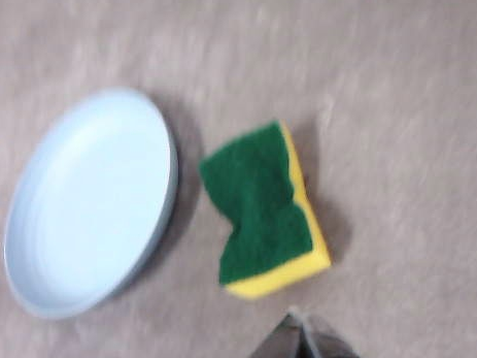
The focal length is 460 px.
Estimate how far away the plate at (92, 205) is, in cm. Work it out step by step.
Actual size ≈ 19.9 cm
Edges: (37, 313), (145, 96)
Size in the image = √((145 − 37)² + (313 − 96)²) = 242 px
Depth = focal length × actual size / size in the image = 460 × 19.9 / 242 = 37.8 cm
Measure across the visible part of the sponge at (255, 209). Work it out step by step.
Actual size ≈ 10.1 cm
Edges: (233, 140), (280, 286)
Size in the image = √((280 − 233)² + (286 − 140)²) = 153 px
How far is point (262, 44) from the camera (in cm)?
37.5
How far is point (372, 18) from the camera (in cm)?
32.9
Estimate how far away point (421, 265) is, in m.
0.262
